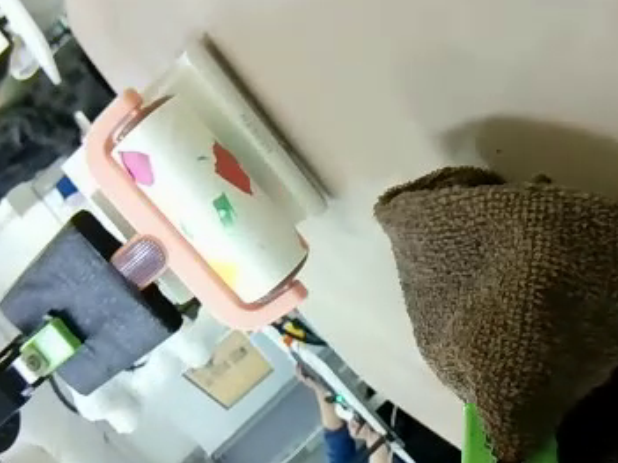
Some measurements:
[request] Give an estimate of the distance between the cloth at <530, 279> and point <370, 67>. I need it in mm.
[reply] 97 mm
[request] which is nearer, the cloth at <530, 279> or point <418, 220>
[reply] the cloth at <530, 279>
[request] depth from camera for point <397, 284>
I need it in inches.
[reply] 13.8 in
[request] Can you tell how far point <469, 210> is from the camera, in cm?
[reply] 13.2 cm
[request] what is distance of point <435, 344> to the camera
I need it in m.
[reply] 0.141 m
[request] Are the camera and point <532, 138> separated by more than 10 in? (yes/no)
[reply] no
